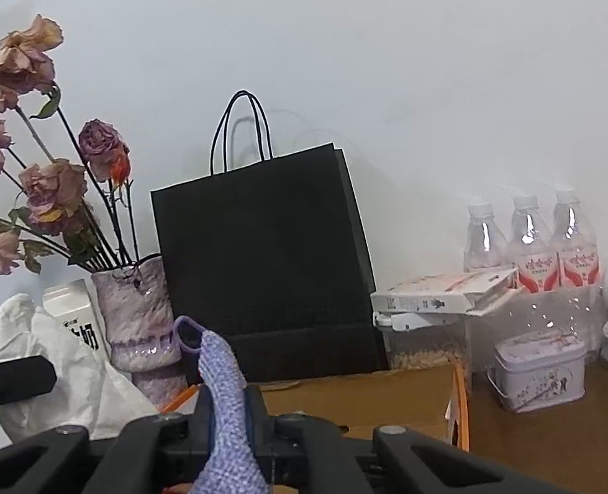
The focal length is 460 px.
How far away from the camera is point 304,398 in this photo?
20.66 inches

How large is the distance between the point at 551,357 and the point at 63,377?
18.68 inches

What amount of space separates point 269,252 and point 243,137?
199 millimetres

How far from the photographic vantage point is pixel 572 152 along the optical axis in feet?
1.762

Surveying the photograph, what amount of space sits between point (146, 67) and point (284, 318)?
17.58 inches

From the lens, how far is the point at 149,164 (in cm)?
68.1

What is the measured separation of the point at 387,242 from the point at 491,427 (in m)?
0.278

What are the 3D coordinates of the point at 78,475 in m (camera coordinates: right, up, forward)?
(-0.040, -0.042, 0.069)

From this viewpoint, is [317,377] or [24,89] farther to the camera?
[317,377]

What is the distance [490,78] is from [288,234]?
0.344 meters

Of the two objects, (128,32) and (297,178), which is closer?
(297,178)

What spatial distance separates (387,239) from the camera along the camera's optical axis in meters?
0.617

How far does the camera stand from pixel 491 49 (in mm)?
545

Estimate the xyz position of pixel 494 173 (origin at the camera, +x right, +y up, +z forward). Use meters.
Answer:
(0.254, 0.099, 0.569)

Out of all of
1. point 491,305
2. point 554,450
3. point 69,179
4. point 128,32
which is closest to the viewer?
point 554,450

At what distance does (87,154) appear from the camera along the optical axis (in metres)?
0.488

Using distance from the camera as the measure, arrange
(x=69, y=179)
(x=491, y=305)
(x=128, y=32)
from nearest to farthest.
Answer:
(x=491, y=305) < (x=69, y=179) < (x=128, y=32)

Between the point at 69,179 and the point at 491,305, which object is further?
the point at 69,179

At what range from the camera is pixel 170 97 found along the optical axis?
2.162 feet

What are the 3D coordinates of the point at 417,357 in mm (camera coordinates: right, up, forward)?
(137, -128, 525)

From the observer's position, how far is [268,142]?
61.0 cm

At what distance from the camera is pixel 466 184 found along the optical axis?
22.89 inches

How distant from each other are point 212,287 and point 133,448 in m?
0.496
